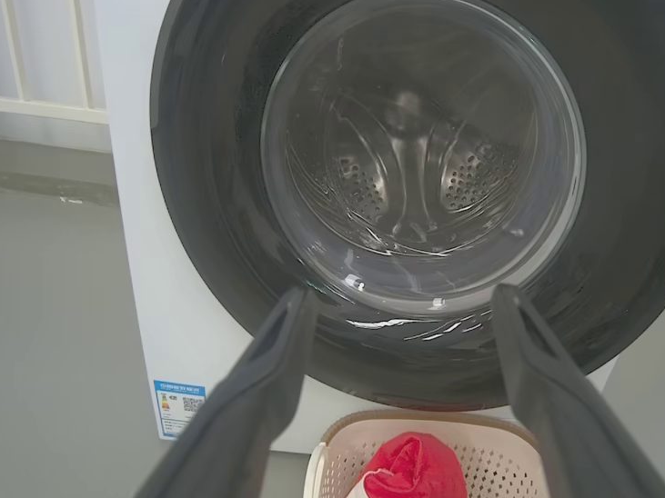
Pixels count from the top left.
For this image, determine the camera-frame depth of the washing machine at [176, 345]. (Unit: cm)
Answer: 58.6 centimetres.
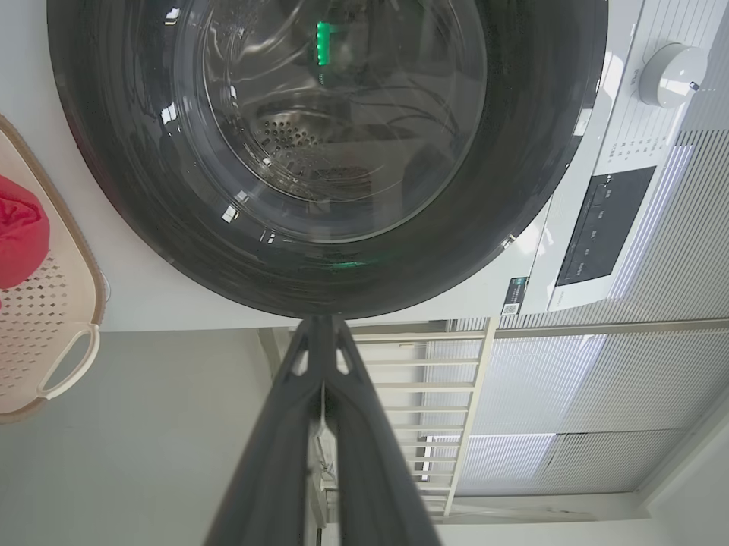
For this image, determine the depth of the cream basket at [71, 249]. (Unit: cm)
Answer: 43.5 centimetres.
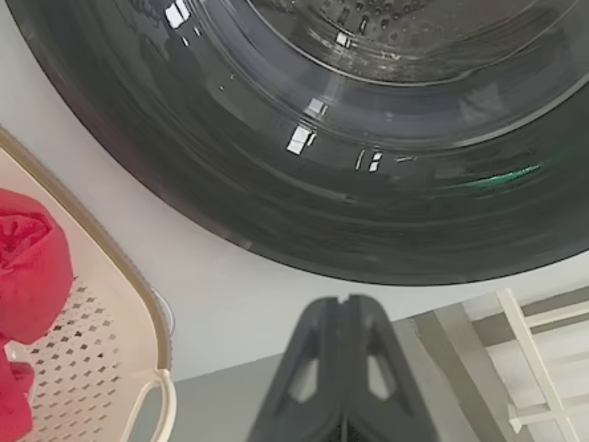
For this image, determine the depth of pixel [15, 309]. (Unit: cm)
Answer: 41.3 centimetres.
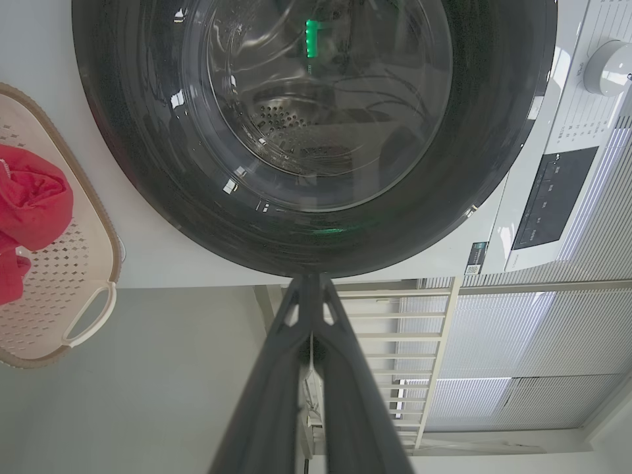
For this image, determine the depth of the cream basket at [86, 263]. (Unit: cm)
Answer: 48.3 centimetres.
